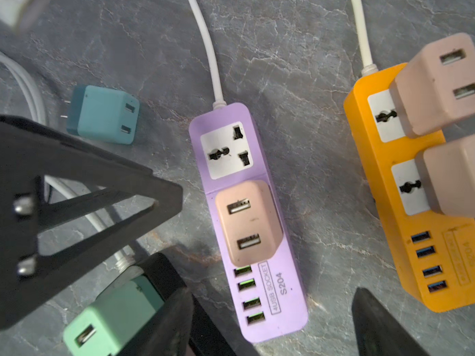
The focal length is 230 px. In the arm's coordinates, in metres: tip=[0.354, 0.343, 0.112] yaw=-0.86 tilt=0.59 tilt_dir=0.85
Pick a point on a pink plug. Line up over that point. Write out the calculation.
Pink plug: pixel (248, 228)
Going straight down, the gripper lands at: (278, 259)
Gap right in the picture ≈ -0.013 m
Gap up in the picture ≈ 0.025 m
Picture right, in the arm's axes = (cos(yaw), sin(yaw)) = (cos(-0.86), sin(-0.86)) = (0.652, -0.758)
Picture up, in the arm's axes = (-sin(yaw), cos(yaw)) = (0.758, 0.652)
Move = gap right * picture right + gap up * picture up = -0.013 * (0.652, -0.758) + 0.025 * (0.758, 0.652) = (0.010, 0.026) m
Target = tip + move = (0.354, 0.343) + (0.010, 0.026) = (0.364, 0.369) m
Length of the move = sqrt(0.010^2 + 0.026^2) = 0.028 m
Lined up before moving (within 0.02 m)? 0.028 >= 0.02, so no
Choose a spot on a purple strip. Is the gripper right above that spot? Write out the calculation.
Purple strip: pixel (296, 314)
Going straight down, the gripper lands at: (278, 259)
Gap right in the picture ≈ 0.013 m
Gap up in the picture ≈ -0.035 m
Picture right, in the arm's axes = (cos(yaw), sin(yaw)) = (cos(-0.86), sin(-0.86)) = (0.652, -0.758)
Picture up, in the arm's axes = (-sin(yaw), cos(yaw)) = (0.758, 0.652)
Move = gap right * picture right + gap up * picture up = 0.013 * (0.652, -0.758) + (-0.035) * (0.758, 0.652) = (-0.018, -0.033) m
Target = tip + move = (0.354, 0.343) + (-0.018, -0.033) = (0.336, 0.310) m
Length of the move = sqrt((-0.018)^2 + (-0.033)^2) = 0.038 m
Lined up (within 0.02 m)? 0.038 >= 0.02, so no
